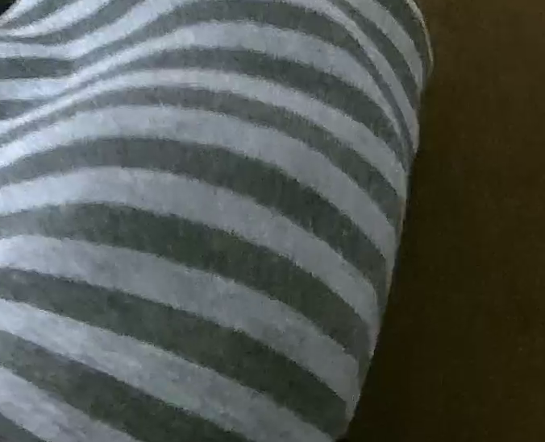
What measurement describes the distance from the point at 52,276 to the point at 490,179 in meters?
0.151

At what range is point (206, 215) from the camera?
10.0cm

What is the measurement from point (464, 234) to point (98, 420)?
0.134 metres

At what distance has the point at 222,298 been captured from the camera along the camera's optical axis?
3.76 inches

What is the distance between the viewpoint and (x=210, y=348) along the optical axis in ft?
0.301

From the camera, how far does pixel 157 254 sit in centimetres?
9.8

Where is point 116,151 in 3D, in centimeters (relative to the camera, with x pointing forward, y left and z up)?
(10.8, 3.4, 1.6)

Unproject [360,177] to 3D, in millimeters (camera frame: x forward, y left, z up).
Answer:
(115, -21, 10)

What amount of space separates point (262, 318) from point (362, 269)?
29 mm

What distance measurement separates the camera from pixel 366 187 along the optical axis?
0.116 m

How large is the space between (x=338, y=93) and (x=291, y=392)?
70 mm

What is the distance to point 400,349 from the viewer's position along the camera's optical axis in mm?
156

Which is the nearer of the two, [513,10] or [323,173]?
[323,173]

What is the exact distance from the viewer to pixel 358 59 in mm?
125

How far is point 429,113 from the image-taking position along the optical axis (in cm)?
20.2

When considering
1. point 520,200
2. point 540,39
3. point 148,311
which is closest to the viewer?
point 148,311

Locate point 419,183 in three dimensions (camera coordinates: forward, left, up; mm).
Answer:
(186, -57, 16)

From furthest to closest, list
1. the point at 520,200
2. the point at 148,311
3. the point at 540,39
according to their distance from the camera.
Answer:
the point at 540,39, the point at 520,200, the point at 148,311

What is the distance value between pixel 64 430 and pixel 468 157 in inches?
6.53

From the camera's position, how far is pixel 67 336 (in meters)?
0.093

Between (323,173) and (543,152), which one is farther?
(543,152)

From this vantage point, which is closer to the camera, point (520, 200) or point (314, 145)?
point (314, 145)
